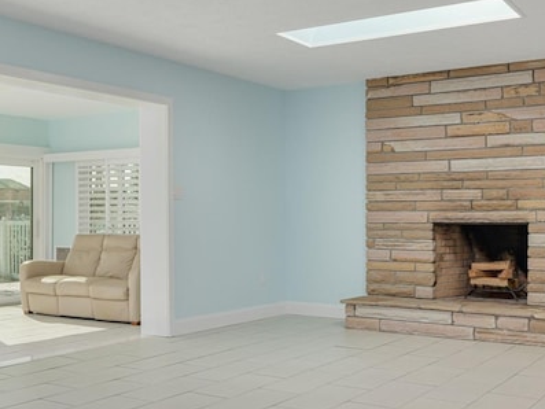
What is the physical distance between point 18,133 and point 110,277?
9.67ft

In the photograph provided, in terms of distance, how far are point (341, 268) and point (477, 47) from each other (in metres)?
2.80

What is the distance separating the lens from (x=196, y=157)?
6830mm

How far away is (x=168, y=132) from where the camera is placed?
647 centimetres

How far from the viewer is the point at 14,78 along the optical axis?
511cm

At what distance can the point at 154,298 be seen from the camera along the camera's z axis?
21.3ft

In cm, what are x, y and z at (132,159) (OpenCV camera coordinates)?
(-182, -58, 928)

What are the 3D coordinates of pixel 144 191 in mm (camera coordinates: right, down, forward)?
(-1182, -120, 6601)

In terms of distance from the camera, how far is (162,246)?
6458 millimetres

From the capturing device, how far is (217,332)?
259 inches

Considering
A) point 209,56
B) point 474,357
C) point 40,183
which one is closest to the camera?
point 474,357

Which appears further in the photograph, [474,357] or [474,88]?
[474,88]

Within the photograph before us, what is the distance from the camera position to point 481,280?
268 inches

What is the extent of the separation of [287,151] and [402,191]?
5.02ft

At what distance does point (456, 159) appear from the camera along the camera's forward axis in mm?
6811

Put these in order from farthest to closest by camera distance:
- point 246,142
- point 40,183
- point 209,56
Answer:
point 40,183 → point 246,142 → point 209,56

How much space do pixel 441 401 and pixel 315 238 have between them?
12.6 ft

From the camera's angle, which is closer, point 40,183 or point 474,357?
point 474,357

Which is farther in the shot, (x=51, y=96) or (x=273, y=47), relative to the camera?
(x=51, y=96)

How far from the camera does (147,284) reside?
258 inches

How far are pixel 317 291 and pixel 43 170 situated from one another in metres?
4.53

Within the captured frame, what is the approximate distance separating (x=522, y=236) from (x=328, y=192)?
206 centimetres

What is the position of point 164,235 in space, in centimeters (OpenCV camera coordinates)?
(-98, 28, 646)
